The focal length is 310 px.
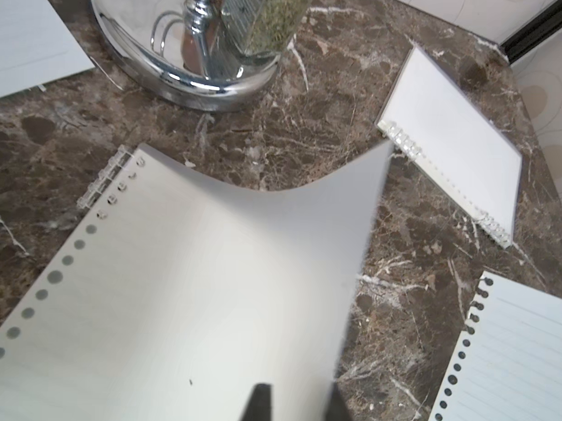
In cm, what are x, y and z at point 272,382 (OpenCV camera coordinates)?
(-0.5, 10.5, 19.5)

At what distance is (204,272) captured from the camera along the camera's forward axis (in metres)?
0.199

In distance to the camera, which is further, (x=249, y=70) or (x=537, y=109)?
(x=537, y=109)

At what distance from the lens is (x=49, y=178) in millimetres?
183

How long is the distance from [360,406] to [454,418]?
70 millimetres

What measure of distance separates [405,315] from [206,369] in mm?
170

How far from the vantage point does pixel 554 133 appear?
1.690 feet

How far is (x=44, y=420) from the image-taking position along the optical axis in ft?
0.479

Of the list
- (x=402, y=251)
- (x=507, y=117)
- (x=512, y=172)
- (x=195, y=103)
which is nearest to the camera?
(x=195, y=103)

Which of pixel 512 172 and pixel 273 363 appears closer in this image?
pixel 273 363

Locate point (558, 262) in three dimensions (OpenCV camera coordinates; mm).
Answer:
(368, 66, 389)

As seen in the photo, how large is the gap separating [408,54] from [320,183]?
0.791 feet

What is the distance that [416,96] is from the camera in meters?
0.348

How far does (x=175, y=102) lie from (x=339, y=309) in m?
0.188

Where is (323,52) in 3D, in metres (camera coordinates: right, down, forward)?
(0.044, -0.151, 0.320)

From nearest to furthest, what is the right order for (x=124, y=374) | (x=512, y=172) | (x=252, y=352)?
(x=124, y=374)
(x=252, y=352)
(x=512, y=172)

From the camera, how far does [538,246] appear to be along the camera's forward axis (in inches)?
15.00

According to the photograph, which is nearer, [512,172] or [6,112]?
[6,112]

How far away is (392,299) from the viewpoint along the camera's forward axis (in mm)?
256

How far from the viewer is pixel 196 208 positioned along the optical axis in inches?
8.34

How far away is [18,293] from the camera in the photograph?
0.159m

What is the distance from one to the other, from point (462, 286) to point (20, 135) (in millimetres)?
368

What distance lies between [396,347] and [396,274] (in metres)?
0.058
